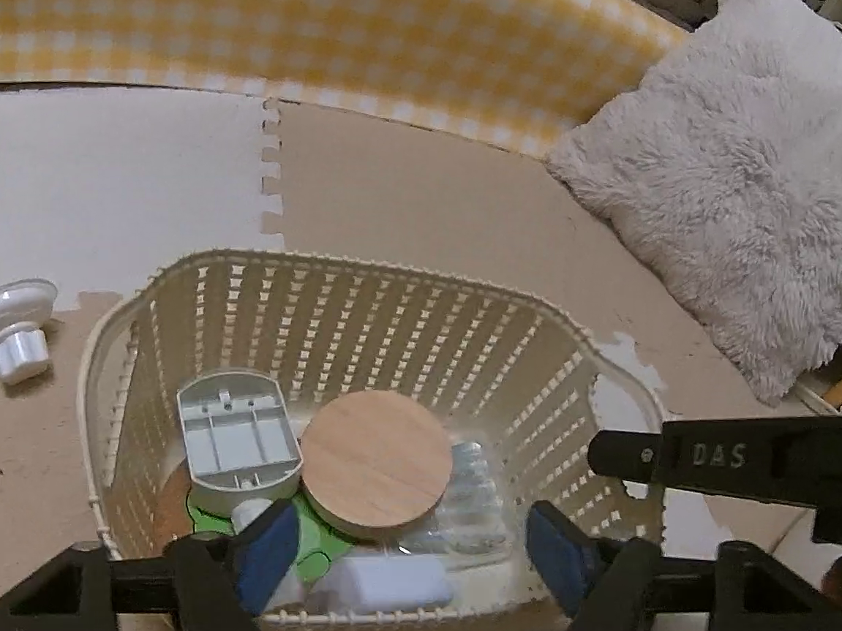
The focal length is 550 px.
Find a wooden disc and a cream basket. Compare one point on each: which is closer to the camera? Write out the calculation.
Wooden disc: pixel (375, 472), depth ≈ 22.7 cm
Cream basket: pixel (493, 360), depth ≈ 26.3 cm
Depths: 22.7 < 26.3
Closer: wooden disc
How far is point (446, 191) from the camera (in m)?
0.46
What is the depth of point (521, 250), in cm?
44.3
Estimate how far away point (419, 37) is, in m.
0.43
